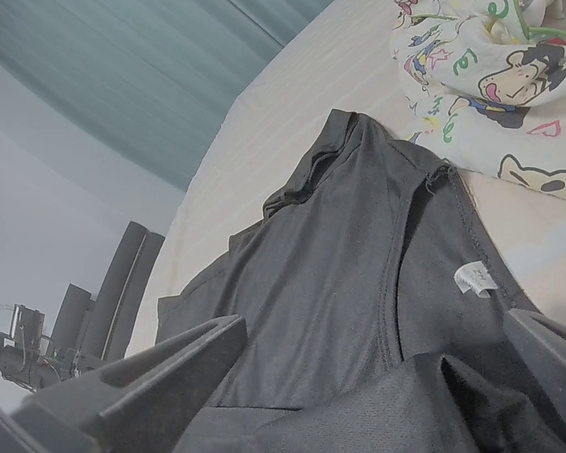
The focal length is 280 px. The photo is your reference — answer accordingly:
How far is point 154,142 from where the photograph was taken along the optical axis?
223.8 cm

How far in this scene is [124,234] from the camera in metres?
2.218

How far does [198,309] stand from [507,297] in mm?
408

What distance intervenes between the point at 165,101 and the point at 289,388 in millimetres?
2144

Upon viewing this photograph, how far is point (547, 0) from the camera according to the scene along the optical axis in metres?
0.099

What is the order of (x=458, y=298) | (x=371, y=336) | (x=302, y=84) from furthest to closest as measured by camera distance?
1. (x=302, y=84)
2. (x=371, y=336)
3. (x=458, y=298)

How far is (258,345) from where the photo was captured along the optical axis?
0.259 metres

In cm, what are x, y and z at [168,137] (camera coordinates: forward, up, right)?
(217.8, 65.9, -92.3)

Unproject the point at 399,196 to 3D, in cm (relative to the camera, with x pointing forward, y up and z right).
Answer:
(18.0, 1.9, 7.9)

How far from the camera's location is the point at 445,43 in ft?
0.524

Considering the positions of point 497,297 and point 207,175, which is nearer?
point 497,297

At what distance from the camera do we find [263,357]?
248mm

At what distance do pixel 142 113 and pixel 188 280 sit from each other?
194.1cm

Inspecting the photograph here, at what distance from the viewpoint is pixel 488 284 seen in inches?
4.54

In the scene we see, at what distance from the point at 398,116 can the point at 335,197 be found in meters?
0.102

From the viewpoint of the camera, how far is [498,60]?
10.7 centimetres

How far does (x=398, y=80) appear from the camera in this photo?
0.888 feet

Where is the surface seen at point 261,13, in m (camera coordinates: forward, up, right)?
(1.316, 1.137, -0.187)

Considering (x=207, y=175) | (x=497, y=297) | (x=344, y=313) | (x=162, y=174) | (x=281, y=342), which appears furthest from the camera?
(x=162, y=174)

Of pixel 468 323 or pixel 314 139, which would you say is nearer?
pixel 468 323

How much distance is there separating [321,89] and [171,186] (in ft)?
7.996

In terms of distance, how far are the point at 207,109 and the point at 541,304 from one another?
83.18 inches

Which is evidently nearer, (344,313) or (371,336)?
(371,336)
